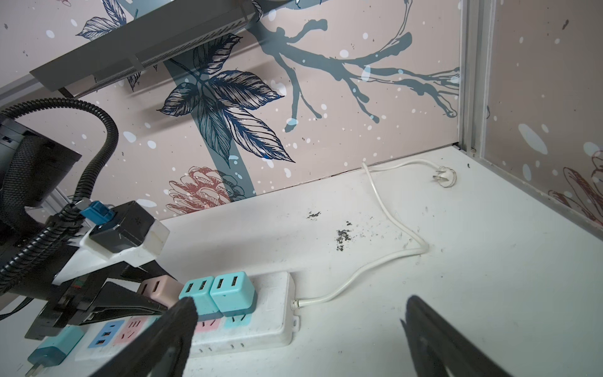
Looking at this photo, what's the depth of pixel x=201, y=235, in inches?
19.9
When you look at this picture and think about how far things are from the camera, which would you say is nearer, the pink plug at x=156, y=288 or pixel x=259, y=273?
pink plug at x=156, y=288
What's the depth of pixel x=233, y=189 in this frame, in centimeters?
64.3
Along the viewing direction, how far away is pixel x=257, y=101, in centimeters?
53.3
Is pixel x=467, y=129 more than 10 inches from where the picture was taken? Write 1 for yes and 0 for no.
1
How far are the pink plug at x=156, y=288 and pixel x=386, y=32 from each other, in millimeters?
579
